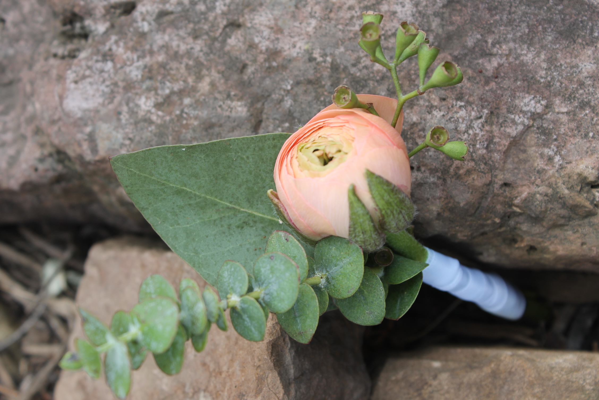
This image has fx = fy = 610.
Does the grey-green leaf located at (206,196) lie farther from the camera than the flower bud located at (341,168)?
Yes.

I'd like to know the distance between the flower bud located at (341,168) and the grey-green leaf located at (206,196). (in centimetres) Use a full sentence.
The Euclidean distance from the flower bud located at (341,168) to the grey-green leaf located at (206,196) measures 5.8 centimetres.

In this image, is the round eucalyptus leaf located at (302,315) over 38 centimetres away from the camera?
No.

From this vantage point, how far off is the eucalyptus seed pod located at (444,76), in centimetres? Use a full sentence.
Relative to the camera, the eucalyptus seed pod located at (444,76) sits at a depth of 15.4 centimetres.

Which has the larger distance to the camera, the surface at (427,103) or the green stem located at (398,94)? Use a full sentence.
For the surface at (427,103) versus the green stem located at (398,94), the deeper object is the surface at (427,103).

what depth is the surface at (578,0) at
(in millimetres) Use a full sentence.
In this image, the depth of the surface at (578,0) is roughly 196 millimetres.

